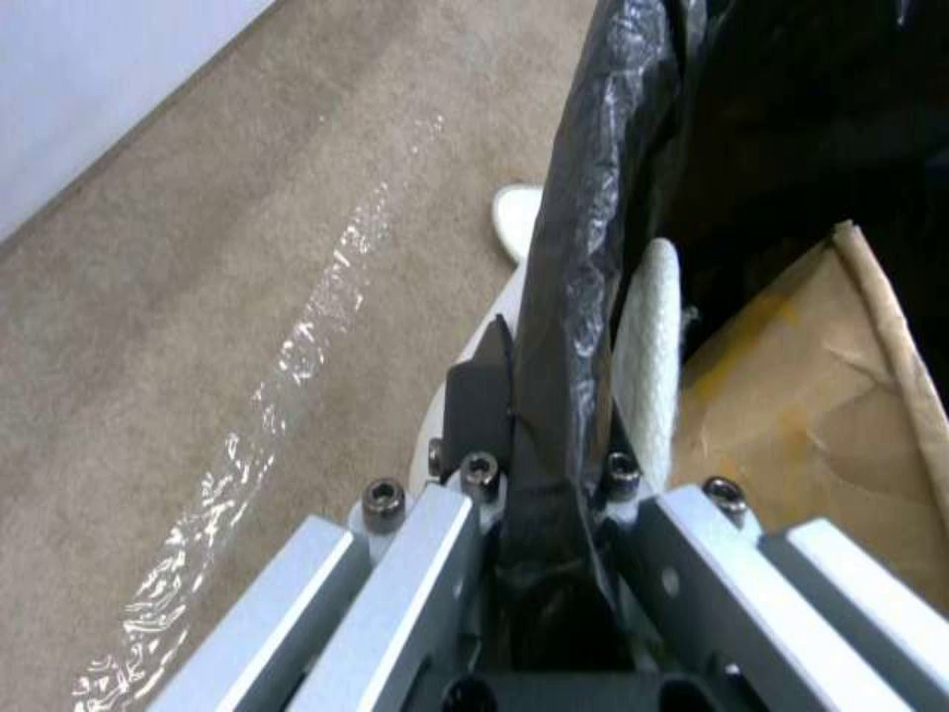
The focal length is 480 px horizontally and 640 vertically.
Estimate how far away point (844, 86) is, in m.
0.17
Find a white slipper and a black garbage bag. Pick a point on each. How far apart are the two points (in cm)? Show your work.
White slipper: at (515, 206), depth: about 64.6 cm
Black garbage bag: at (736, 127), depth: about 17.4 cm
Difference in the image plane: about 9.7 cm
Depth difference = 64.6 - 17.4 = 47.2 cm
Distance = sqrt(difference in the image plane^2 + depth difference^2) = sqrt(9.7^2 + 47.2^2) = 48.2 cm
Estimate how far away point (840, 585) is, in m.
0.07
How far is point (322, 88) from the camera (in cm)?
62.1
